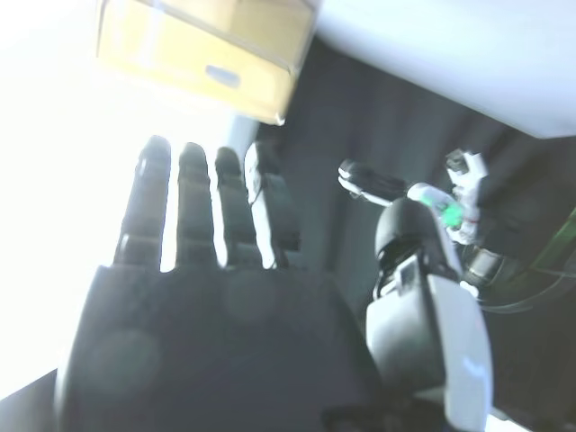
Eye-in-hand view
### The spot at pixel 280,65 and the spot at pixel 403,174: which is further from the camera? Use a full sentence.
Between the spot at pixel 403,174 and the spot at pixel 280,65, the one that lies farther from the camera is the spot at pixel 403,174.

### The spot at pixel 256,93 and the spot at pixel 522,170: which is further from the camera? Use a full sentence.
Between the spot at pixel 522,170 and the spot at pixel 256,93, the one that lies farther from the camera is the spot at pixel 522,170.

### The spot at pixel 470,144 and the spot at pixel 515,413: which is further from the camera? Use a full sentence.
Between the spot at pixel 515,413 and the spot at pixel 470,144, the one that lies farther from the camera is the spot at pixel 470,144.

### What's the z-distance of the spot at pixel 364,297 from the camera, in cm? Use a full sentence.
In camera coordinates, the spot at pixel 364,297 has a depth of 107.2 centimeters.

